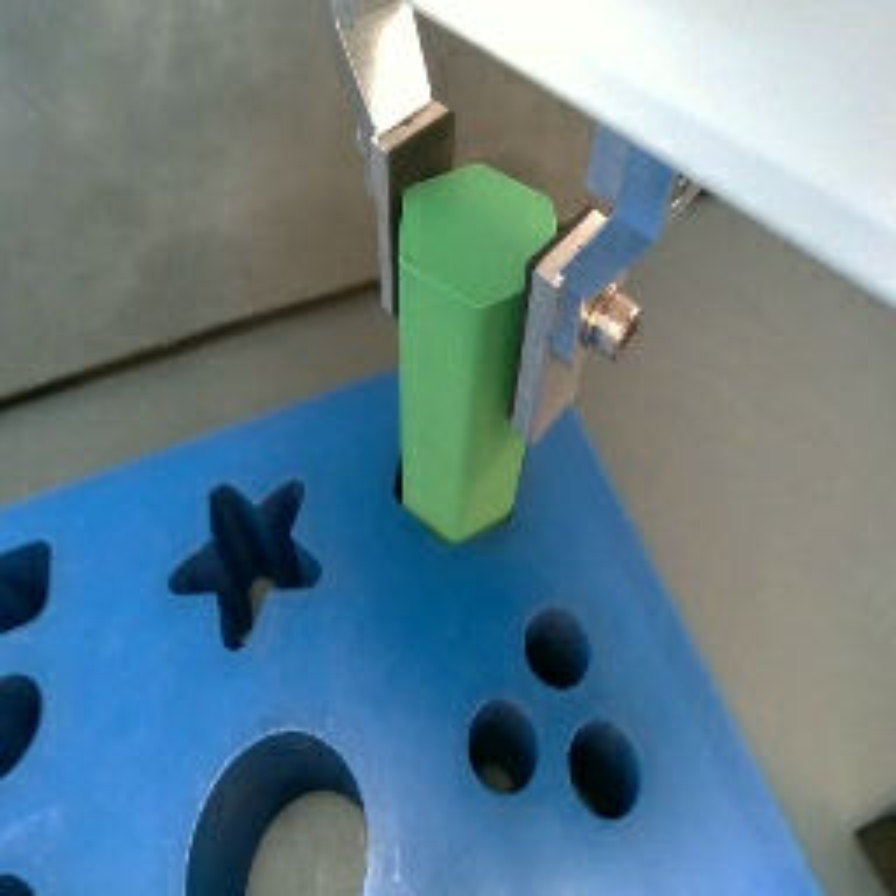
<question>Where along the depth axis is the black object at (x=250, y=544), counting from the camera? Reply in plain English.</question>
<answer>Roughly 7.9 in from the viewpoint.</answer>
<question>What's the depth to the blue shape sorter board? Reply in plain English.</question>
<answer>Roughly 6.2 in.</answer>
